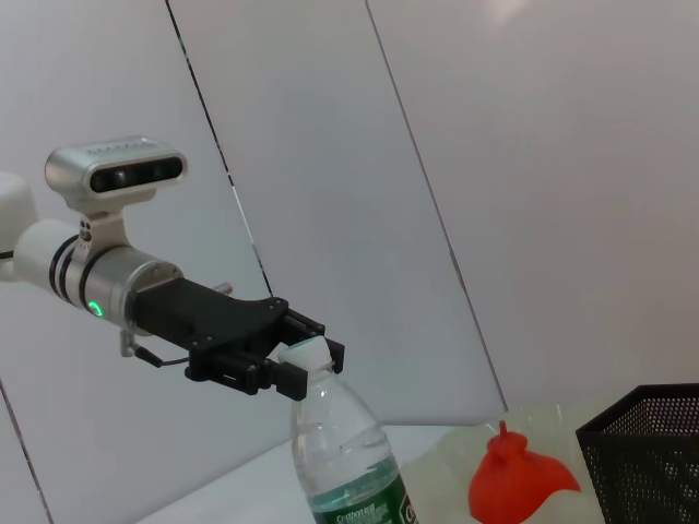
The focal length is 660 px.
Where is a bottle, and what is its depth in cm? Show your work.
Location: (345, 464)
Endpoints: (294, 458), (380, 425)
Size in the image = √((380 - 294)² + (458 - 425)²) = 92 px
Physical size ≈ 5.8 cm
Depth = focal length · physical size / size in the image = 660 · 5.8 / 92 = 41.6 cm
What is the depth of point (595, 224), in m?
0.609
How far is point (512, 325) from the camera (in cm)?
71.6
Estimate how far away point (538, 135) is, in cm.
62.6
